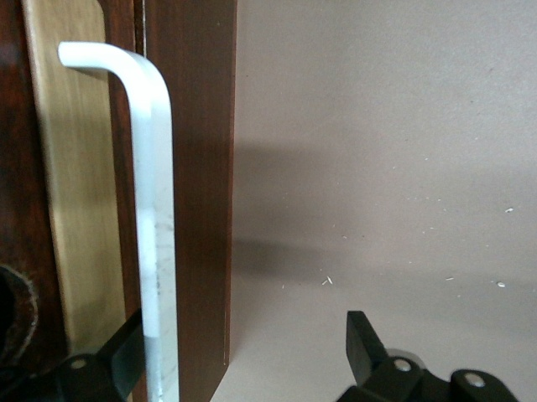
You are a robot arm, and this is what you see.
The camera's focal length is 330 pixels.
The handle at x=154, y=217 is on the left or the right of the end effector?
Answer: Going by the photo, left.
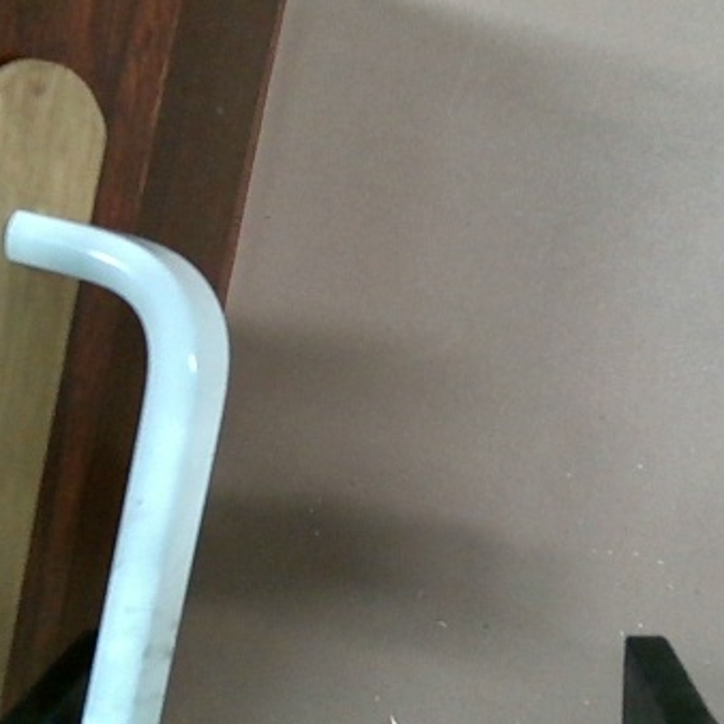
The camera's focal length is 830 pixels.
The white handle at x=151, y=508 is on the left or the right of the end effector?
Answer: Going by the photo, left.
